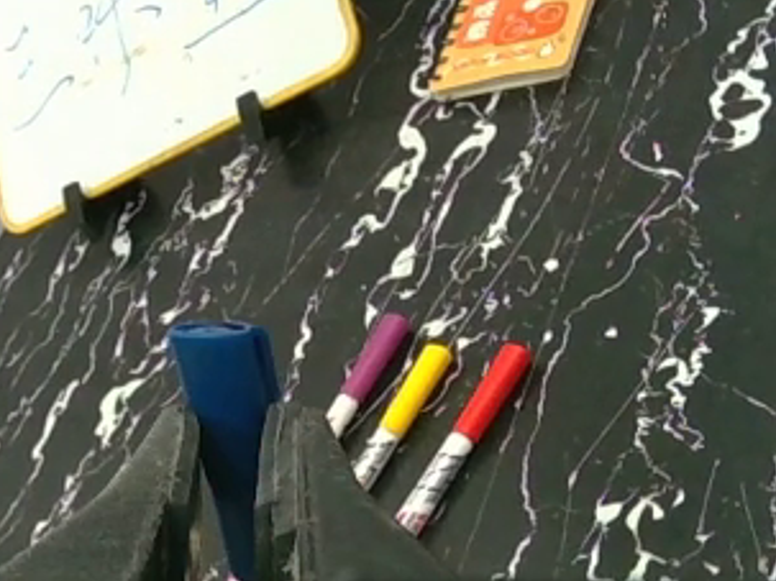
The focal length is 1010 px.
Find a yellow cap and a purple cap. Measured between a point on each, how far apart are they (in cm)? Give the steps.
Yellow cap: at (434, 357), depth ~ 41.6 cm
Purple cap: at (388, 336), depth ~ 44.1 cm
Gap across the image ~ 1.8 cm
Depth gap = 44.1 - 41.6 = 2.5 cm
Total distance = sqrt(gap across the image**2 + depth gap**2) = sqrt(1.8**2 + 2.5**2) = 3.1 cm
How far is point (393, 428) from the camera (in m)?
0.410
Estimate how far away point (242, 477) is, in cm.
14.3
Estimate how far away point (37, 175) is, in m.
0.689
